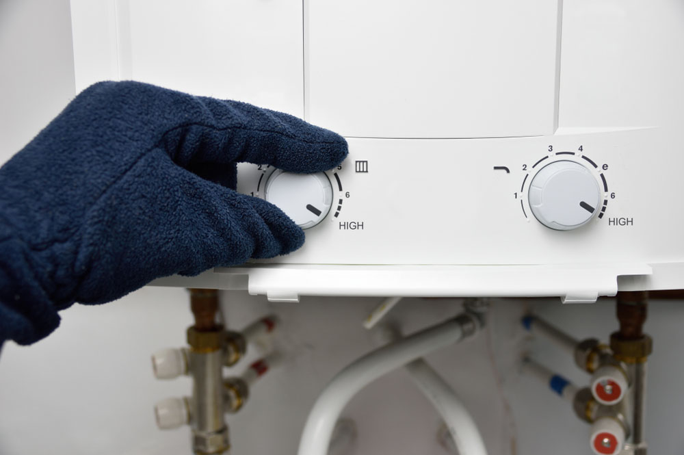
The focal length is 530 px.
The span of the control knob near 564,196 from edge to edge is 42 millimetres.
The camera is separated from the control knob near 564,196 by 305 millimetres.
